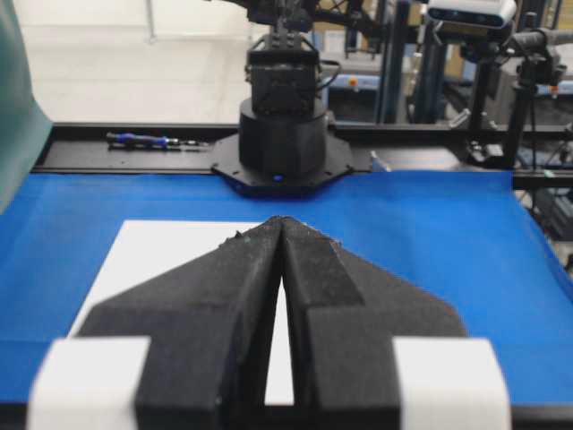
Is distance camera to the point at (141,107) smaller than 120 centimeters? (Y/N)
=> N
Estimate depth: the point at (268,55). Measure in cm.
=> 72.9
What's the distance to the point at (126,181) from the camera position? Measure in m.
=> 0.797
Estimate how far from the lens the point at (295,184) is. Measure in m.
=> 0.764
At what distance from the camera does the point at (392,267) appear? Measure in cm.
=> 63.7
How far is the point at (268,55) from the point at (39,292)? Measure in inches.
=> 26.1
